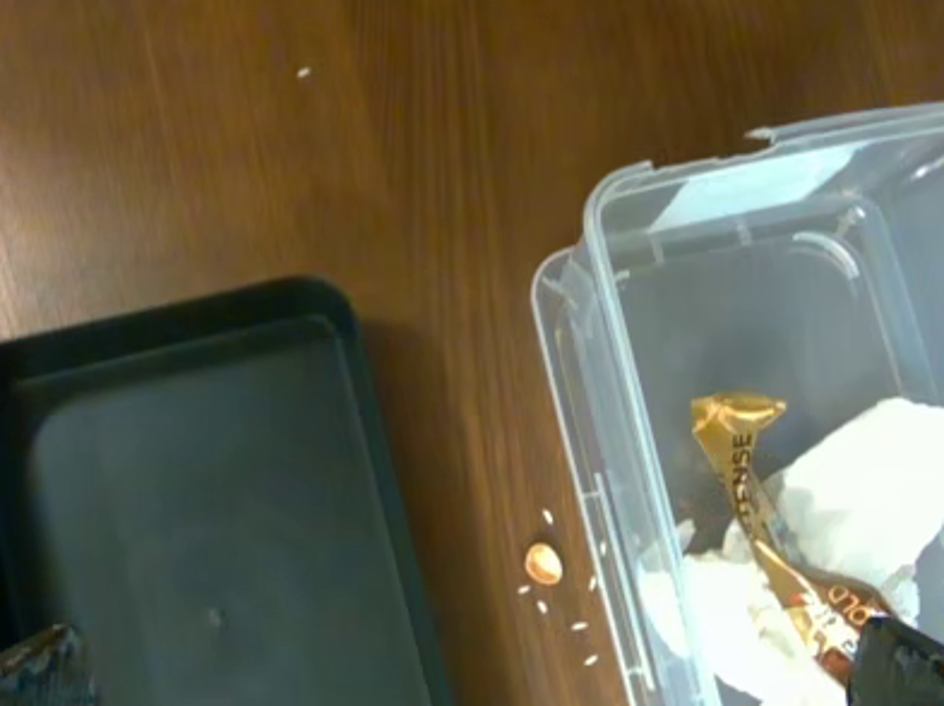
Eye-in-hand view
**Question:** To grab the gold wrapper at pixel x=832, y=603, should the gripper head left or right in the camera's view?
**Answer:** right

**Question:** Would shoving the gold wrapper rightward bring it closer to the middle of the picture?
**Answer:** no

